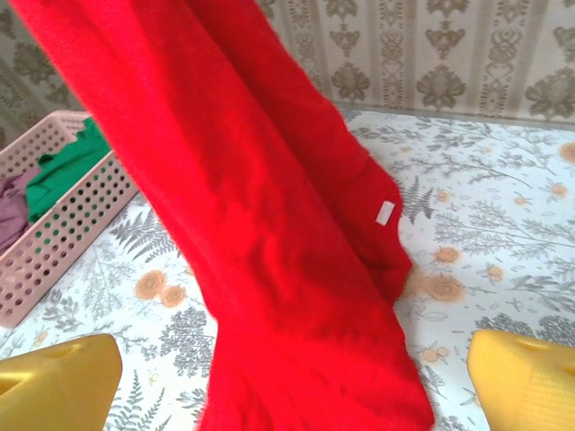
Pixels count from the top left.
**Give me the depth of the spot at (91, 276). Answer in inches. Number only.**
18

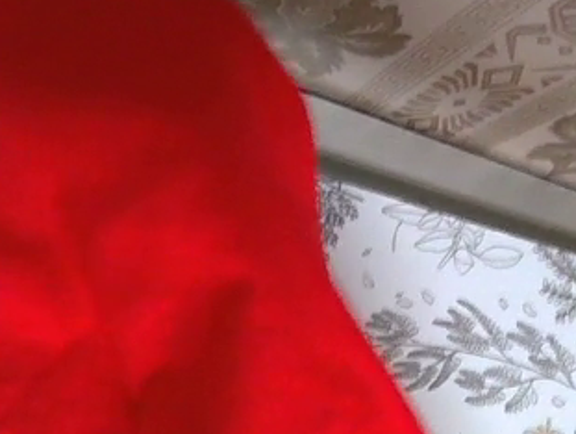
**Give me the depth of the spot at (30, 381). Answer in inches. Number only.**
7

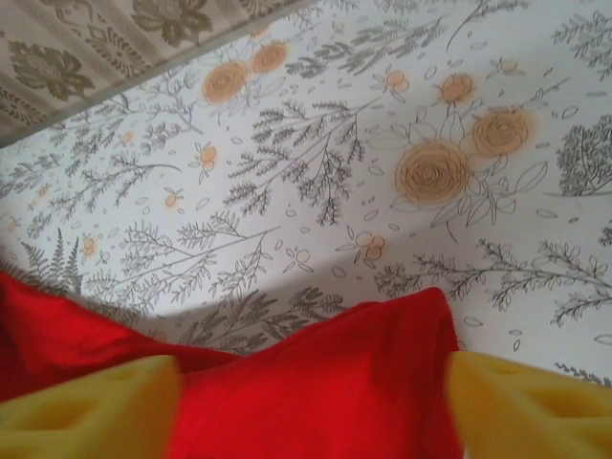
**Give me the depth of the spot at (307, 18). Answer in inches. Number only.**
11

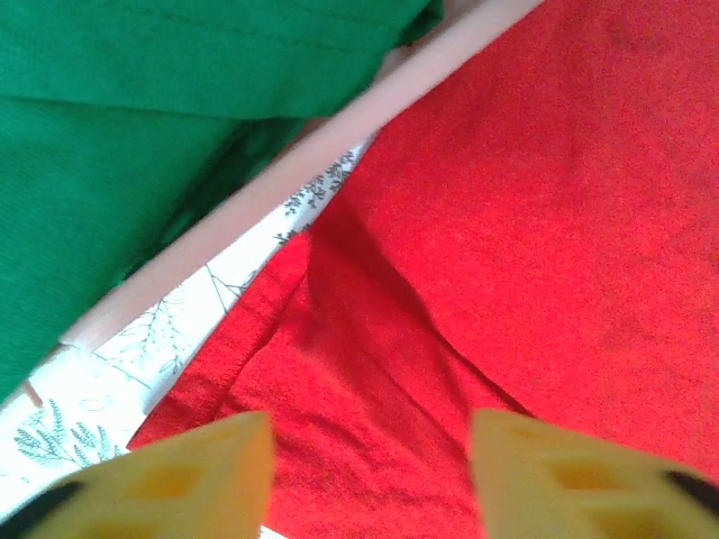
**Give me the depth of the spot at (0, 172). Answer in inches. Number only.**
3

